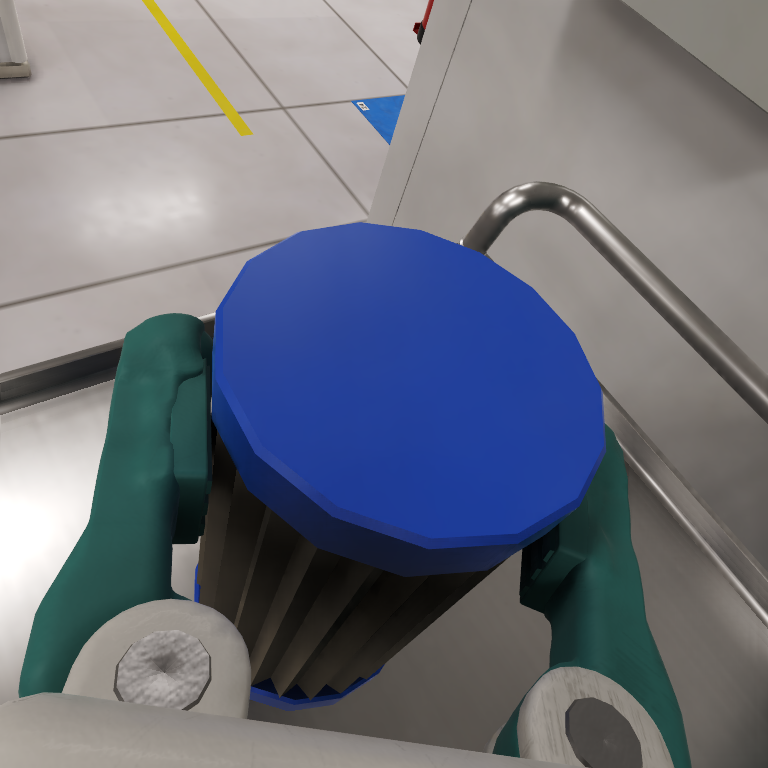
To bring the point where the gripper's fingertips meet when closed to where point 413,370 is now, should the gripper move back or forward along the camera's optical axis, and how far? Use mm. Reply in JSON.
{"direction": "back", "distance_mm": 34}

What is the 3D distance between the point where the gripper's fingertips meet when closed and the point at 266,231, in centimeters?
165.9

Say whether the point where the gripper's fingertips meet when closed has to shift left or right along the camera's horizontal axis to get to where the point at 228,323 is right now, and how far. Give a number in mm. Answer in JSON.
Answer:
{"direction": "left", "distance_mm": 22}

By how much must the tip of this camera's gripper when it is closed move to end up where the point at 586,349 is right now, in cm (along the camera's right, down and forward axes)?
(40.7, -7.4, 102.9)

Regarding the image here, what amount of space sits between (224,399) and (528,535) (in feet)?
0.148

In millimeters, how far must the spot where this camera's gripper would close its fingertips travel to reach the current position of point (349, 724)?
232

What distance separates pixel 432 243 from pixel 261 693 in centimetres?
12.5

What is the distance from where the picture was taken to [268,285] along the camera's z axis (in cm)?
9.2

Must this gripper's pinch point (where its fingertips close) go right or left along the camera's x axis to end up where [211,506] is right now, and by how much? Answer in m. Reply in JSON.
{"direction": "left", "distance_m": 0.032}

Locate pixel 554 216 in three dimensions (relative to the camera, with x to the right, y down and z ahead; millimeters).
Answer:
(329, -323, 1107)

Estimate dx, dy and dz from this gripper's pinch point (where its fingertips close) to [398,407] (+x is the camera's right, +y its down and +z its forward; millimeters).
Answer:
(3, -1, -39)

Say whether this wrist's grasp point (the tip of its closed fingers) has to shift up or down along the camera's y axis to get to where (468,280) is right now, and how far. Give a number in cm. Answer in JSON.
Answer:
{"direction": "up", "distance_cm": 2.4}

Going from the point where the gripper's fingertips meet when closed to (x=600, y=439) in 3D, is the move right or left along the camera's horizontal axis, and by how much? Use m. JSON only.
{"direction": "right", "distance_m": 0.035}

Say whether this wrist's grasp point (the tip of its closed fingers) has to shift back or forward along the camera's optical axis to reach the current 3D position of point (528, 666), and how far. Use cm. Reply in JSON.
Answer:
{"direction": "forward", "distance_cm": 20.2}

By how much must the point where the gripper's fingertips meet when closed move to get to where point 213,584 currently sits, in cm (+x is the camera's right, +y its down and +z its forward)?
(-4.1, 4.4, 1.7)

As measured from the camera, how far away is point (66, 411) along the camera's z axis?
33.7cm

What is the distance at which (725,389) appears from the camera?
0.949 m

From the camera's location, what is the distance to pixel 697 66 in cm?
82.3

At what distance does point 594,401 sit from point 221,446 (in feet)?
0.204

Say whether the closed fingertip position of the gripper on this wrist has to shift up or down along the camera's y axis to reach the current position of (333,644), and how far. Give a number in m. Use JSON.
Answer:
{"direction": "down", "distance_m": 0.051}
